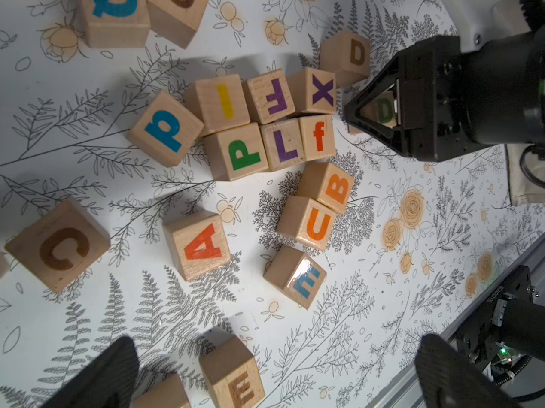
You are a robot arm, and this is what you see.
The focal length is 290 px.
Along the gripper's own axes, the pale block @ x=165, y=132 is offset from the fingertips by 59 millimeters left, 40 millimeters up and 90 millimeters forward.
Only counting the approach direction, the white flower-print table cover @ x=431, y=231 is forward of the fingertip plane by 213 millimeters.
The white flower-print table cover is positioned to the gripper's right.
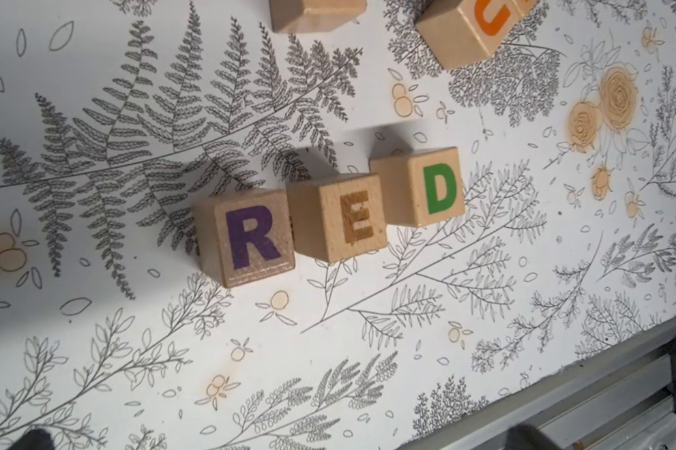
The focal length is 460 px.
Along the gripper's own axes, the pale block @ x=242, y=224 is offset from the fingertips by 11 millimeters left, 2 millimeters up and 80 millimeters forward.
